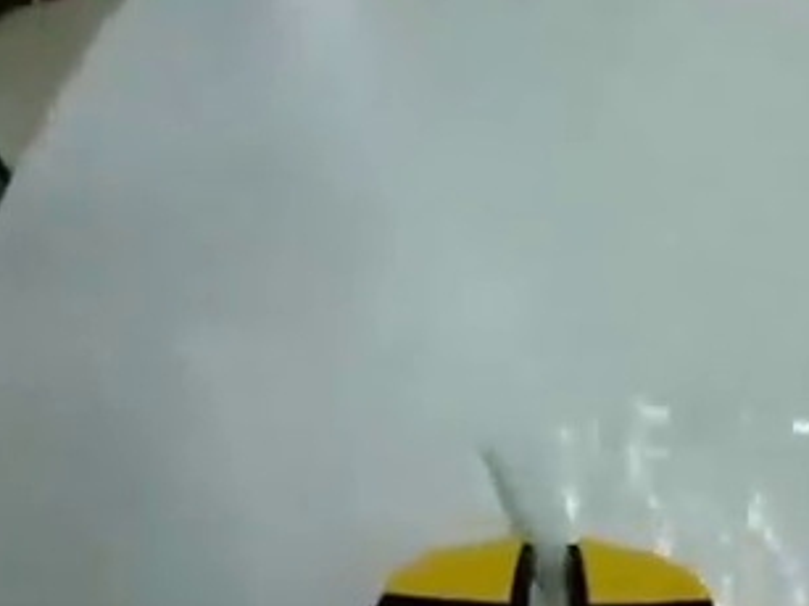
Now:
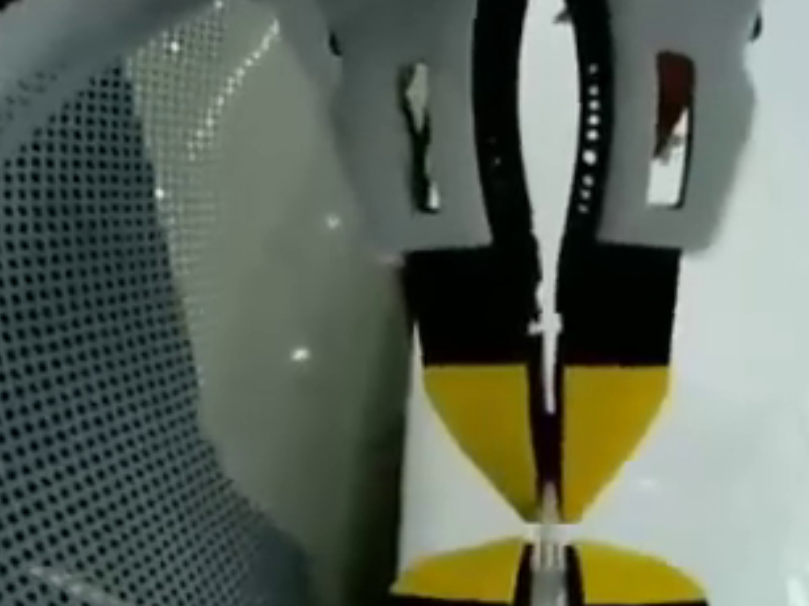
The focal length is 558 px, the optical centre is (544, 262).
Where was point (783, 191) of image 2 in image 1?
[401, 52]
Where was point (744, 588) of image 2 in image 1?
[251, 489]
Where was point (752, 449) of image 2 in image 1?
[277, 306]
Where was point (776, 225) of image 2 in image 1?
[376, 82]
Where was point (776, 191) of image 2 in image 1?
[389, 55]
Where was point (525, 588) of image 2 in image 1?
on the gripper
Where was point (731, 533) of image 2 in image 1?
[233, 415]
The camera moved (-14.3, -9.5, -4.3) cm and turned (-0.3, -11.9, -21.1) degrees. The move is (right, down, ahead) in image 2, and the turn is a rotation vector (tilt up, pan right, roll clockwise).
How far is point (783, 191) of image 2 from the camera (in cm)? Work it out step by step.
Match in image 1: (401, 52)
Lens distortion: too large to triangulate
Depth by eye ≈ 37.9 cm
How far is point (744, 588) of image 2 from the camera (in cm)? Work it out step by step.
Match in image 1: (251, 489)
Lens distortion: too large to triangulate
Depth by eye ≈ 18.0 cm
